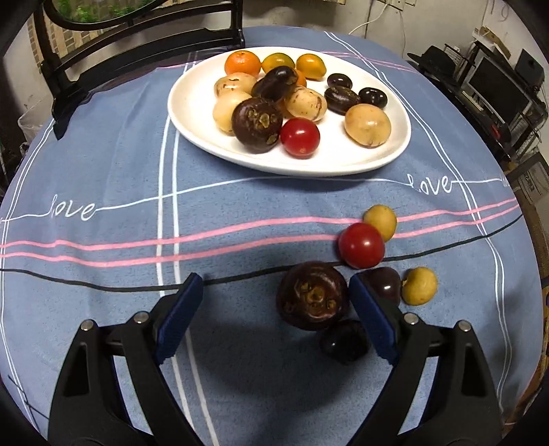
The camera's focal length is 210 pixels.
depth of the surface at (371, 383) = 10 centimeters
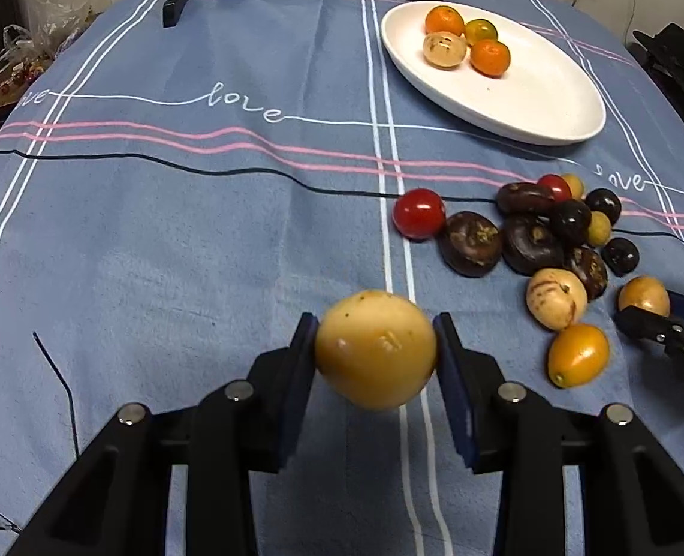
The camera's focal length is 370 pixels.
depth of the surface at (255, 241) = 22 centimeters
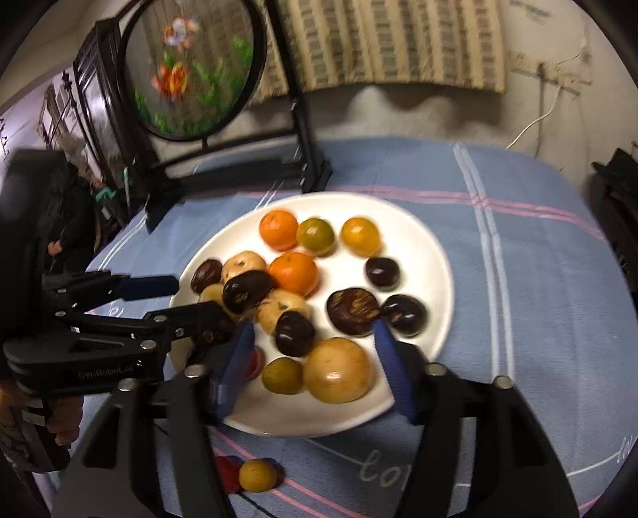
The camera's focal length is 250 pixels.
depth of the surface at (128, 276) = 15 centimeters
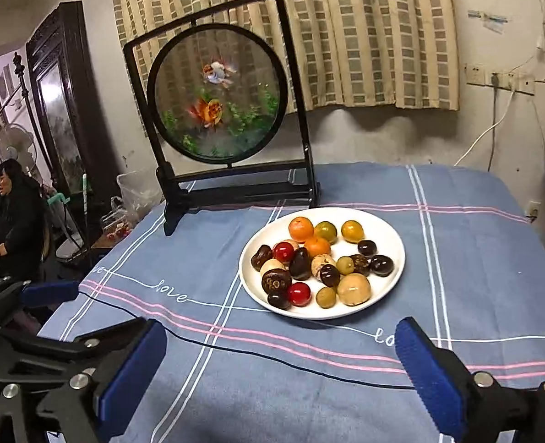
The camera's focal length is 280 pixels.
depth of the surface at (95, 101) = 132 centimeters
